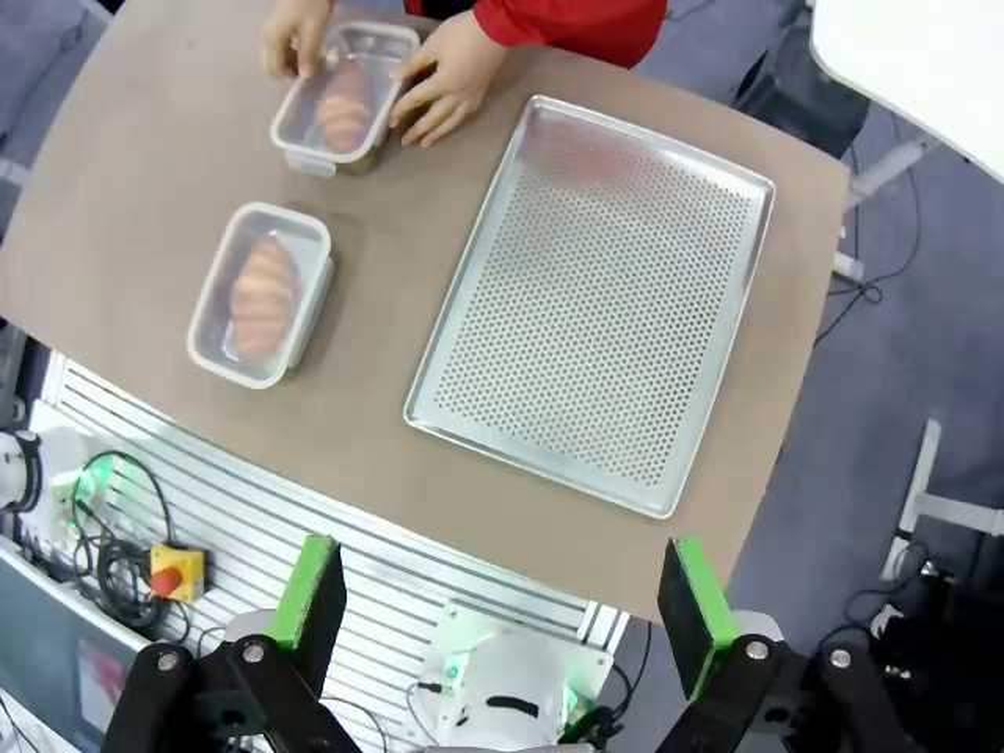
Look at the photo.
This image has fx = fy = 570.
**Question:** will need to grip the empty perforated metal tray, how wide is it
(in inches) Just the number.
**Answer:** 12.2

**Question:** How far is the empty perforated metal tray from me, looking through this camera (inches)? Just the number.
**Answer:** 23.6

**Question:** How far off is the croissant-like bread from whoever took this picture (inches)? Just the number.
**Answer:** 23.0

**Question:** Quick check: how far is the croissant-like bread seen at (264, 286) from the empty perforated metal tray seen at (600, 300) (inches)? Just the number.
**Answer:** 14.5

